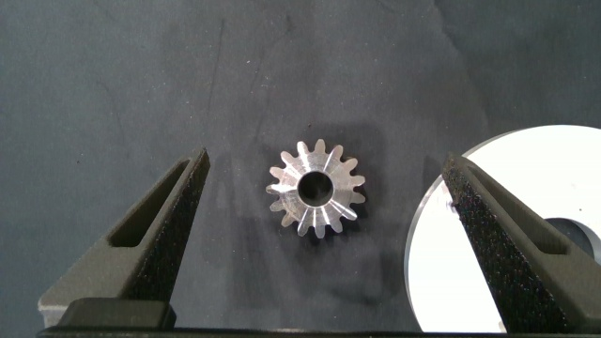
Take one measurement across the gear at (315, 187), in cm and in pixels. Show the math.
Actual size ~ 3.9 cm
Endpoints: (315, 144), (315, 234)
Size in the image = 234 - 144 = 90 px
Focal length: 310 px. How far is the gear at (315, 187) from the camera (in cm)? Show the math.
Distance = focal length * actual size / size in the image = 310 * 3.9 / 90 = 13.4 cm
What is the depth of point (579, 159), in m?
0.145
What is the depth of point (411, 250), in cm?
15.1
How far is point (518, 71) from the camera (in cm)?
14.9
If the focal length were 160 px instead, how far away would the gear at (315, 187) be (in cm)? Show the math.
Distance = focal length * actual size / size in the image = 160 * 3.9 / 90 = 6.9 cm
